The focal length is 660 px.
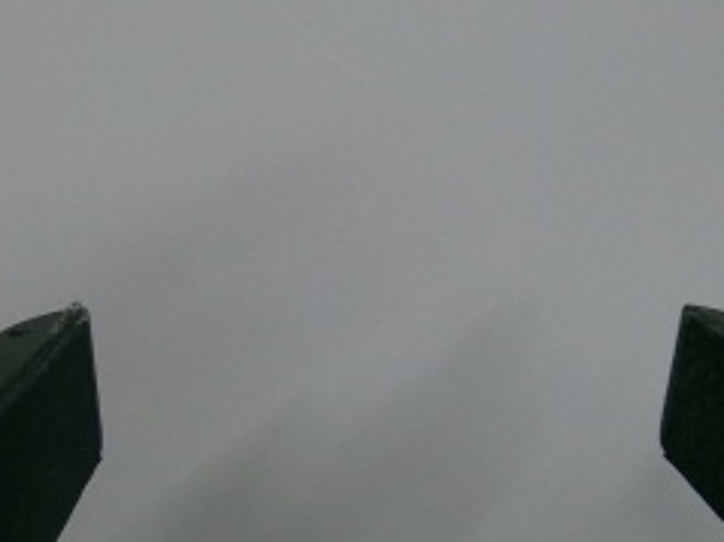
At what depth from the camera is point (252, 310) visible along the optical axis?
0.492 ft

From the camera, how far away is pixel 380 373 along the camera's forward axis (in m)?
0.142

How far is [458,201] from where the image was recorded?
0.168m

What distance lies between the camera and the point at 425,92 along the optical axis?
0.190 meters

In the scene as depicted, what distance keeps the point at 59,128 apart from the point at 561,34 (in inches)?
5.89

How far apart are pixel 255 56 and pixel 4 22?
0.087m

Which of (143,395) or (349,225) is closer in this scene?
(143,395)

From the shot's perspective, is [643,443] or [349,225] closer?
[643,443]

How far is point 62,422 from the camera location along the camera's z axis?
79 millimetres

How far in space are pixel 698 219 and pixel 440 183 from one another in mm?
62

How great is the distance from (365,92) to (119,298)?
90 millimetres

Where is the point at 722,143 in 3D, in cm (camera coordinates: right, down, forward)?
(9.3, -3.3, 17.9)

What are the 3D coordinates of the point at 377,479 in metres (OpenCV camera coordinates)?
(0.003, 0.041, 0.129)

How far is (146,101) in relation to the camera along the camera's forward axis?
0.618 ft

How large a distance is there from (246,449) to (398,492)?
0.032 metres

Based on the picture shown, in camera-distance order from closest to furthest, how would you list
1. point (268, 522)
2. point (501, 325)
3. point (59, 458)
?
point (59, 458)
point (268, 522)
point (501, 325)

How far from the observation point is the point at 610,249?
160 mm

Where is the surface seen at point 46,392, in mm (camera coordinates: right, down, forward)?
(-38, 14, 75)

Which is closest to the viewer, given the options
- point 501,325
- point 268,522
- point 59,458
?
point 59,458

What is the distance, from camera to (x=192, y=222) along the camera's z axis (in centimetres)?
16.4

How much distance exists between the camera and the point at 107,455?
5.13 inches

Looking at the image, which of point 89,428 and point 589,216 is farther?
point 589,216

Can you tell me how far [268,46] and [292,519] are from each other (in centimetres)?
14.1
